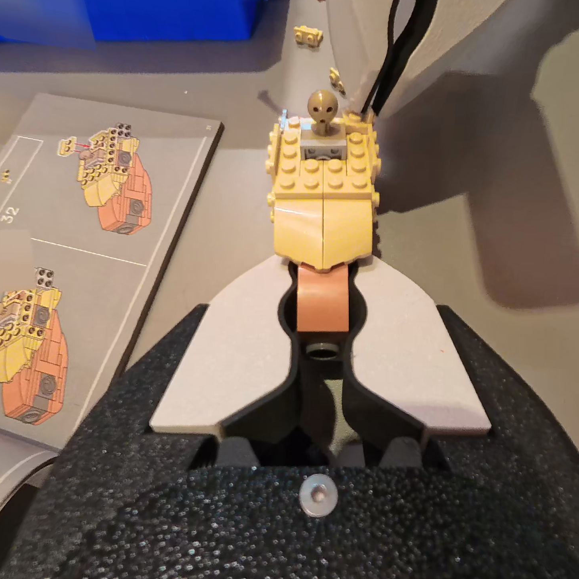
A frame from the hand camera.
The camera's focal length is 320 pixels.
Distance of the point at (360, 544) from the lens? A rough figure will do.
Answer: 4 centimetres
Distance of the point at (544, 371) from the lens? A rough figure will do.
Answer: 13 centimetres
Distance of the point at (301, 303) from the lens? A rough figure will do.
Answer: 10 centimetres
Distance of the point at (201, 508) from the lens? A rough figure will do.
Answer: 5 centimetres
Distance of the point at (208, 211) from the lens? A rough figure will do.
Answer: 18 centimetres
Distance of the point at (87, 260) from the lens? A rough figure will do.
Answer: 18 centimetres
